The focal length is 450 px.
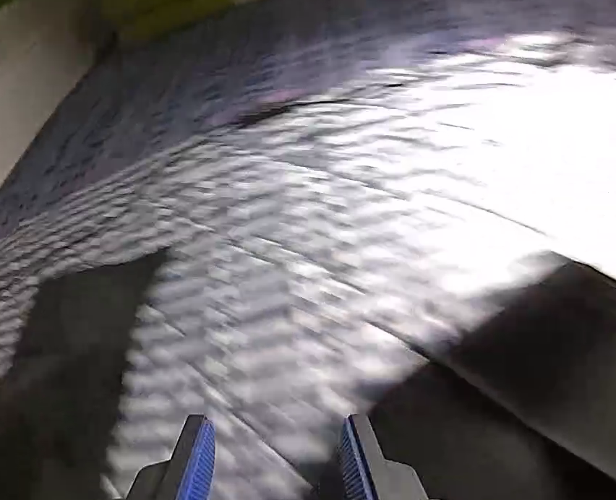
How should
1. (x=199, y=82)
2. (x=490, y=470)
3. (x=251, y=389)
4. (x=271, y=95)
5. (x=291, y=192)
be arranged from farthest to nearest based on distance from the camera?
(x=199, y=82) → (x=271, y=95) → (x=291, y=192) → (x=251, y=389) → (x=490, y=470)

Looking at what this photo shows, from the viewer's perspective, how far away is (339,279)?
0.301 metres

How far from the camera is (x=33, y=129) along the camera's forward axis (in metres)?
1.060

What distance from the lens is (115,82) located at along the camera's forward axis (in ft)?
3.264

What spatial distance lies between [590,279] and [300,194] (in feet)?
0.771

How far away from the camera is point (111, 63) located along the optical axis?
3.917ft

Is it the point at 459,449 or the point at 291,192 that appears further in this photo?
the point at 291,192

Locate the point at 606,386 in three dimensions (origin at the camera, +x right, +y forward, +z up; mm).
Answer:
(155, 187, -63)

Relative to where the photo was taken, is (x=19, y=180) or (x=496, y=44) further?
(x=19, y=180)

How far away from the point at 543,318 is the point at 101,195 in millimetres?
518

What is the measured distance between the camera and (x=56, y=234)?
525 mm

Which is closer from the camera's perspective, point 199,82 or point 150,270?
point 150,270

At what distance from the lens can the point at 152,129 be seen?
0.631 meters

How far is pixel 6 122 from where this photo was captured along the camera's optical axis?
95.5 cm

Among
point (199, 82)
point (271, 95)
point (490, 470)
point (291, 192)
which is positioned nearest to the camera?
point (490, 470)

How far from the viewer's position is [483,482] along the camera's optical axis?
0.183m

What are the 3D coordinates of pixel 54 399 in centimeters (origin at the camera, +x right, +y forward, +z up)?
(-21.6, 32.6, -12.2)

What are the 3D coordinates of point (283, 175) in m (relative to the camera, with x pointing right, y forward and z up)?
(-0.021, 0.405, 0.067)

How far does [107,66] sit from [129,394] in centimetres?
121.2

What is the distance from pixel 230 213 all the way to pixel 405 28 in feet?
1.234

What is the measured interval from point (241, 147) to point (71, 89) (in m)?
1.076

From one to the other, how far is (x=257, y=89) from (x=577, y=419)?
523mm

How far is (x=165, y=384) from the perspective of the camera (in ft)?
0.965
